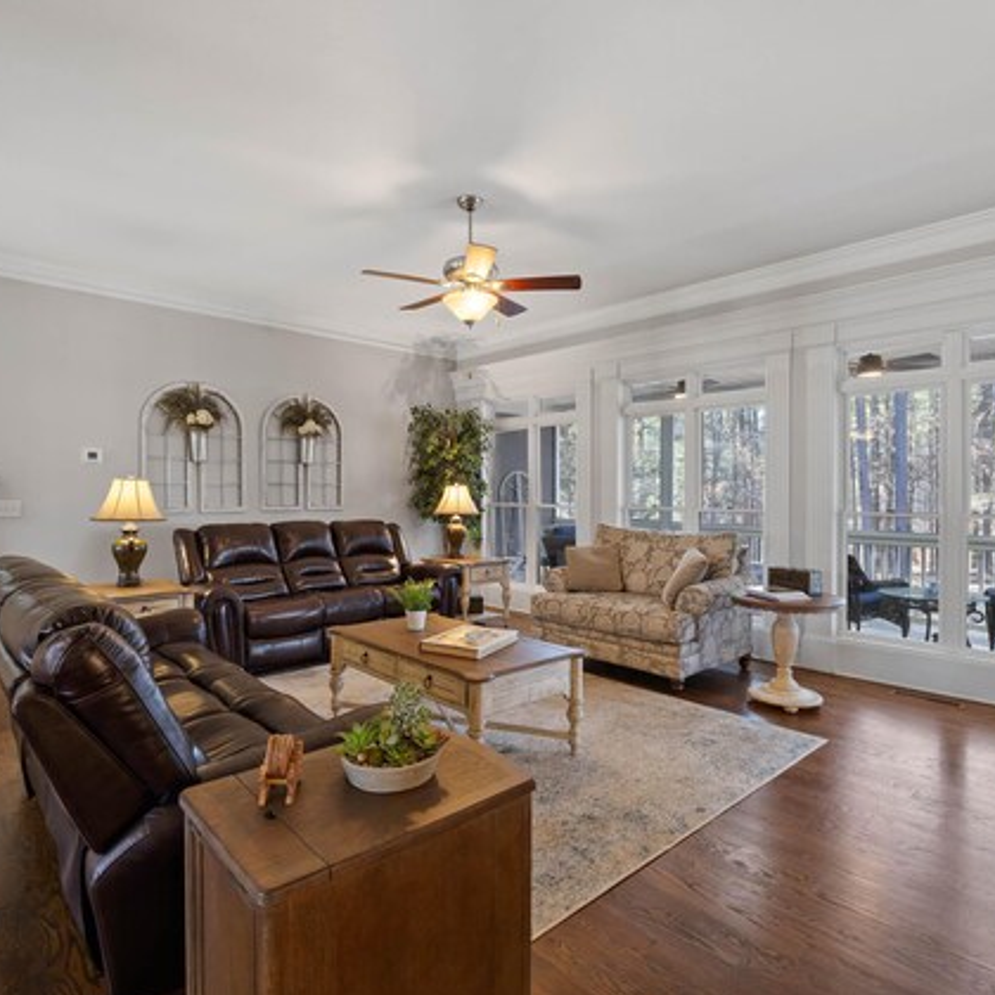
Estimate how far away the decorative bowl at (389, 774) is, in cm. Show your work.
Edges: (344, 776), (437, 771)
Actual size ≈ 19.1 cm
Apparent size = √((437 − 344)² + (776 − 771)²) = 93 px
Focal length ≈ 650 px
Depth = focal length × actual size / apparent size = 650 × 19.1 / 93 = 133.5 cm
